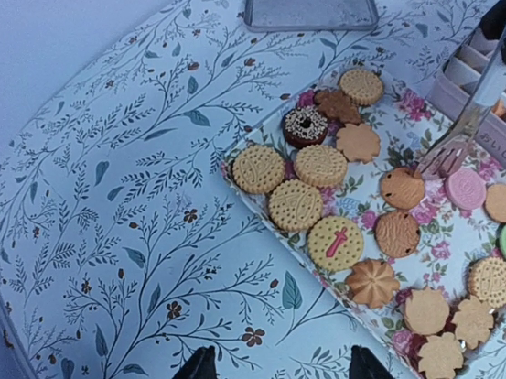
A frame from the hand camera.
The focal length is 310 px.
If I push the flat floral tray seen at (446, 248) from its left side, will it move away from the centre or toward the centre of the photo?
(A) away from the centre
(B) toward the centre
A

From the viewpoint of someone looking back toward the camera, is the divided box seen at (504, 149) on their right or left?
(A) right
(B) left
B

